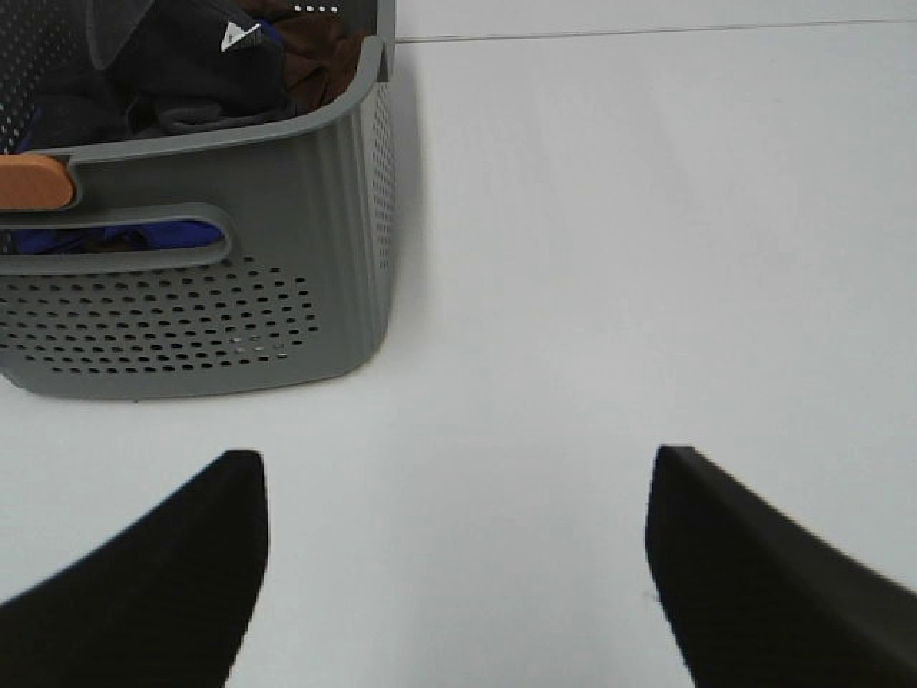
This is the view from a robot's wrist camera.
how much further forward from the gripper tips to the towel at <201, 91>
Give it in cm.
35.5 centimetres
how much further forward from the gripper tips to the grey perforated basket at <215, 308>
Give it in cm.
23.6 centimetres
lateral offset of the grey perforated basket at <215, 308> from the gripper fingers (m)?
0.118 metres to the left
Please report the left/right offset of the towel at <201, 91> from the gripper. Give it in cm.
15.0 centimetres to the left
